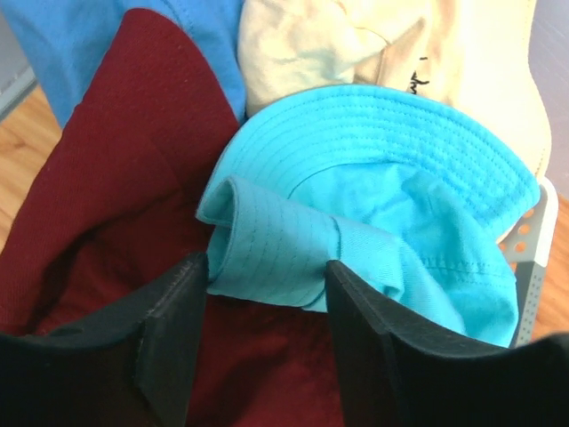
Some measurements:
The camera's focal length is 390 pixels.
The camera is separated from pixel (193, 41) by 6 inches.
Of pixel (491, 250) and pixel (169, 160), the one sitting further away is pixel (491, 250).
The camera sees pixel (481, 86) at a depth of 10 inches.
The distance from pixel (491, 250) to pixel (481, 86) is 4 inches.
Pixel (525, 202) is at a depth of 10 inches.
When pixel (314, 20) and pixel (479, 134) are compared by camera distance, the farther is pixel (479, 134).
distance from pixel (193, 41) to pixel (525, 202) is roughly 9 inches
